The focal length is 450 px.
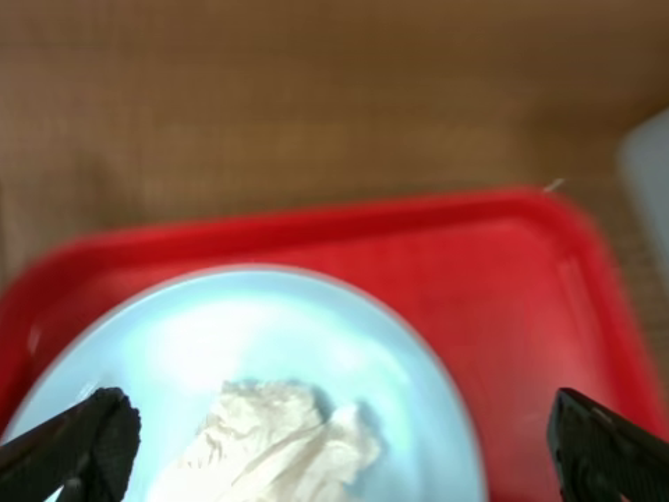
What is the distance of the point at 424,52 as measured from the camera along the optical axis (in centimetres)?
29.8

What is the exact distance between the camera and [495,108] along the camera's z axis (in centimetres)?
29.4

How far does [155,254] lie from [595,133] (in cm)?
29.1

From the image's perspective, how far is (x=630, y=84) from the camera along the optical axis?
328 millimetres

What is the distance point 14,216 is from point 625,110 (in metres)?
0.38

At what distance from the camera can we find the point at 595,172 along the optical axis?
29.4cm

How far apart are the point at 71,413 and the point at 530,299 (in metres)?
0.23

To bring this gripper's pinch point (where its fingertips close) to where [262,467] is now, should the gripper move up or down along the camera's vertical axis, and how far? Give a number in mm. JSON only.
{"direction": "down", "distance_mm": 60}

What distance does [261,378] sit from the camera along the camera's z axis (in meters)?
0.21

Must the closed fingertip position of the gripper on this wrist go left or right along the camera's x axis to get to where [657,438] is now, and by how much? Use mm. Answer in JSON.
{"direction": "right", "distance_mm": 49}

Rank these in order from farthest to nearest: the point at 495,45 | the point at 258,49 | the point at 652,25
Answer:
1. the point at 652,25
2. the point at 495,45
3. the point at 258,49

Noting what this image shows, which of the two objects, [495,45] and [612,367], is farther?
[495,45]

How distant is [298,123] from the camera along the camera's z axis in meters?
0.26

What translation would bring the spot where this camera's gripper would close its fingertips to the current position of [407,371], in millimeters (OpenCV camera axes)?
(33, 22, 115)

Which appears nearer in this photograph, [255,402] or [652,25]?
[255,402]

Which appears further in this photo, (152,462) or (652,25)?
(652,25)

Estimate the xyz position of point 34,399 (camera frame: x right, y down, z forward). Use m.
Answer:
(-0.113, 0.056, 0.171)

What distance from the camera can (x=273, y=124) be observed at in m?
0.26

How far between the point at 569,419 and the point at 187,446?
0.524ft

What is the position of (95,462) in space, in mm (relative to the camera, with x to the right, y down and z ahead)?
(-43, 38, 82)

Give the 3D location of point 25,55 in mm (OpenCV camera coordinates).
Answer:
(-164, -104, 241)

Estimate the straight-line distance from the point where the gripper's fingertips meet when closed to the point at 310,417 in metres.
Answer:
0.12

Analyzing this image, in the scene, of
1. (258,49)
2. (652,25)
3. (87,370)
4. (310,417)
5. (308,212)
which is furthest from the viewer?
(652,25)

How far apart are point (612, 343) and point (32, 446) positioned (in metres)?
0.26

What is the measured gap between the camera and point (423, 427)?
0.678 feet

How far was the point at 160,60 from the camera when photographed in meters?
0.26

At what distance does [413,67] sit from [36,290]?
244 millimetres
